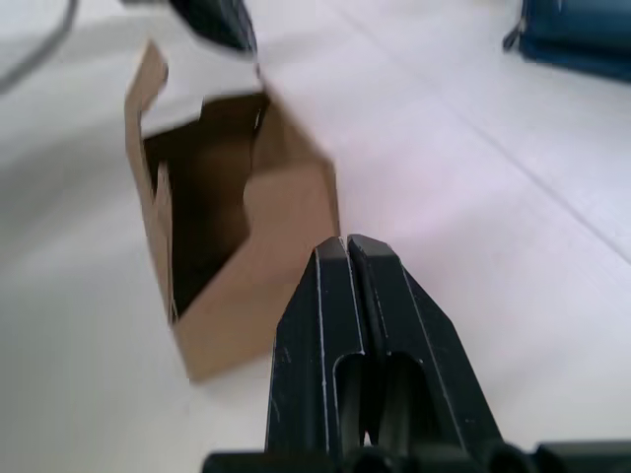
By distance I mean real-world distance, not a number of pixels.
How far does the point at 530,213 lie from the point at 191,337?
0.208m

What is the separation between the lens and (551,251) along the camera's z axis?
0.717ft

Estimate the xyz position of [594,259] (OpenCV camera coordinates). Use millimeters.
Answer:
(157, 14, 215)

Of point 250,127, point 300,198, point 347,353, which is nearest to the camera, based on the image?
point 347,353

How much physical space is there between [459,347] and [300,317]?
27mm

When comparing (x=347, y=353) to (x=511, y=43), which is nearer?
(x=347, y=353)

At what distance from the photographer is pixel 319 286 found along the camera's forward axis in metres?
0.071

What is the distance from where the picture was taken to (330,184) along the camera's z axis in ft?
0.417

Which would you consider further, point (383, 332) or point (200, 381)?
point (200, 381)

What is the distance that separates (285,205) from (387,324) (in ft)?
0.222

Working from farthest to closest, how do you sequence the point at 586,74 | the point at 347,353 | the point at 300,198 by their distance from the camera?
1. the point at 586,74
2. the point at 300,198
3. the point at 347,353

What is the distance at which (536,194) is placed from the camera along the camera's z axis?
0.247 meters

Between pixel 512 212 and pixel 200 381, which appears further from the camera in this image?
pixel 512 212

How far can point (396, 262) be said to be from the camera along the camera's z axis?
7.5 cm

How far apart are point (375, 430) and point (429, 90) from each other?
30.7 centimetres

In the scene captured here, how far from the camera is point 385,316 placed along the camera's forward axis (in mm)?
65

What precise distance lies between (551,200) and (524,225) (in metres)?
0.032

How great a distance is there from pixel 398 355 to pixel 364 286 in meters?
0.015

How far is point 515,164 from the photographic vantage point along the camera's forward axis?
264mm

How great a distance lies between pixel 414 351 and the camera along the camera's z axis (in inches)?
2.37

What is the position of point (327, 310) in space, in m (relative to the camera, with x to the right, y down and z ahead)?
(0.002, 0.013, 0.066)

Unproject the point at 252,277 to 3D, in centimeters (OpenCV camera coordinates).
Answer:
(-2.1, 1.5, 13.0)

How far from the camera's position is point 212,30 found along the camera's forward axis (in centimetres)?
18.1
